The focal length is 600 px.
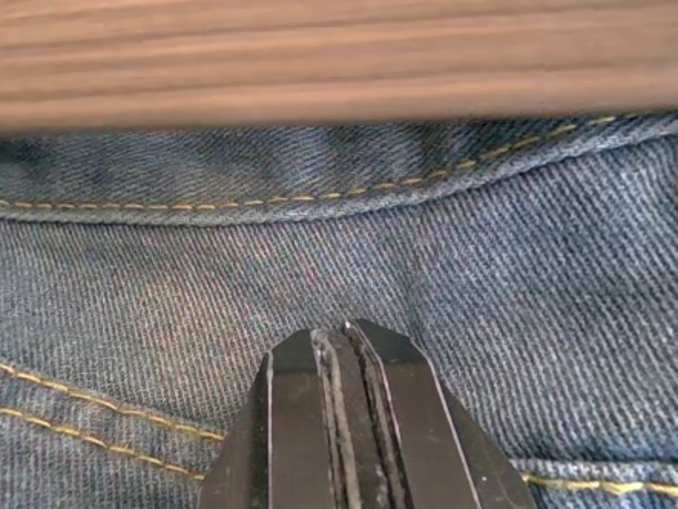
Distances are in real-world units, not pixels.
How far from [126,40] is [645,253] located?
7.9 centimetres

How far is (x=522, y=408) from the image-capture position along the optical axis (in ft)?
0.280

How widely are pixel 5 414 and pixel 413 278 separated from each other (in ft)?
0.224

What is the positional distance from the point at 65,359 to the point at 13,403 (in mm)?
10

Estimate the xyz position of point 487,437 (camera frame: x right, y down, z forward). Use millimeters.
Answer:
(17, 21, 68)

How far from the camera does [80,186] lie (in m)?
0.110

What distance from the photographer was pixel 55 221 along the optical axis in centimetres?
10.9

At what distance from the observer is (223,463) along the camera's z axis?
6.5 cm

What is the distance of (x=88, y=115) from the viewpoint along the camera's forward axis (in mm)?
89

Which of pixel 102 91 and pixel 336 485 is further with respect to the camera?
pixel 102 91

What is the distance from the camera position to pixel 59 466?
0.087 m

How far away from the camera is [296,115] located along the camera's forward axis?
0.083 metres

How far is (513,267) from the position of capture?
0.092 m

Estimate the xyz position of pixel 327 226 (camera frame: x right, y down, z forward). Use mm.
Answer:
(-2, -5, 104)

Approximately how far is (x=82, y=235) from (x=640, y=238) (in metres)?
0.092

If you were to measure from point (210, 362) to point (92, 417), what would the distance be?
2.0cm

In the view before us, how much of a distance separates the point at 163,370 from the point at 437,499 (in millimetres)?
53

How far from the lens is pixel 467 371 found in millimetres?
90

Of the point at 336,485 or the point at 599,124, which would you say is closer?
the point at 336,485

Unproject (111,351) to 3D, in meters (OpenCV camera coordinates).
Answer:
(-0.038, 0.016, 0.097)

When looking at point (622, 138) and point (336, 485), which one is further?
point (622, 138)
